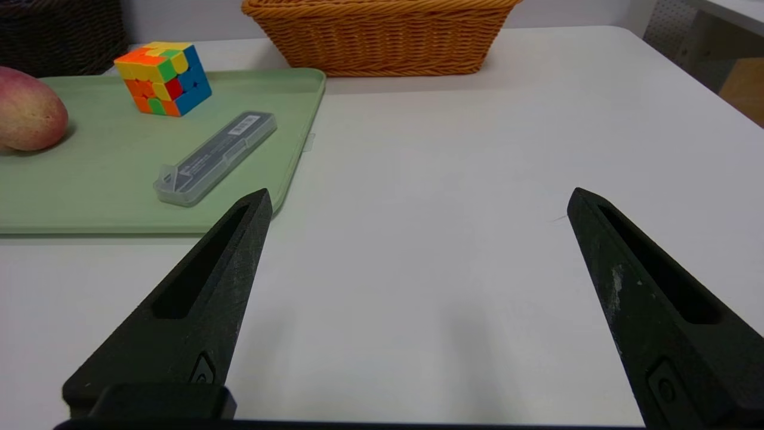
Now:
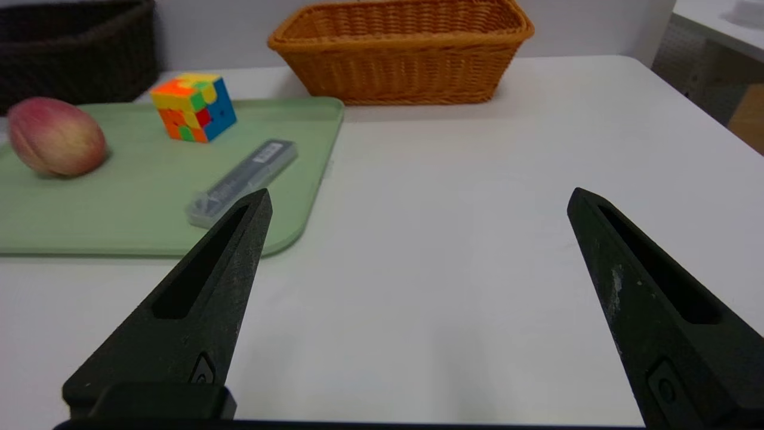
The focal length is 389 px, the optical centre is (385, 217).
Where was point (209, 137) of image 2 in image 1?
[181, 111]
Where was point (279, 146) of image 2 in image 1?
[256, 118]
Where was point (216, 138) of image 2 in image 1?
[190, 111]
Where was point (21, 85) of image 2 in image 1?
out of view
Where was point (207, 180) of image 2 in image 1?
[179, 155]
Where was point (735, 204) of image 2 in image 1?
[730, 174]
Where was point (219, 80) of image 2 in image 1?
[190, 47]
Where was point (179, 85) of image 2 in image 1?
[146, 53]
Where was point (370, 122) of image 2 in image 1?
[354, 93]
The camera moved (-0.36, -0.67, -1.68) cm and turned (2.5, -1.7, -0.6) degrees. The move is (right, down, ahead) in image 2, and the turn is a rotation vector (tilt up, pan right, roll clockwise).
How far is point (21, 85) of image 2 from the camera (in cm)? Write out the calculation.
Same point in image 1: out of view, so can't triangulate
Depth by eye ≈ 48.9 cm
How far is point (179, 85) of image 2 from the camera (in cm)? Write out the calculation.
Same point in image 1: (146, 53)
Lens distortion: small
Without the rotation = (146, 53) rotated by (-2.5, 1.7, 0.6) degrees = (167, 73)
Shift in x = 167 - 179 = -12 px
Pixels from centre = 167 - 385 = -218 px
Depth = (focal length · move right - pixels from centre · move ahead) / shift = (389 · (-0.36) - (-218) · (-1.68)) / (-12) = (-140.04 - 366.24) / (-12) = -506.28 / (-12) = 42.2 cm
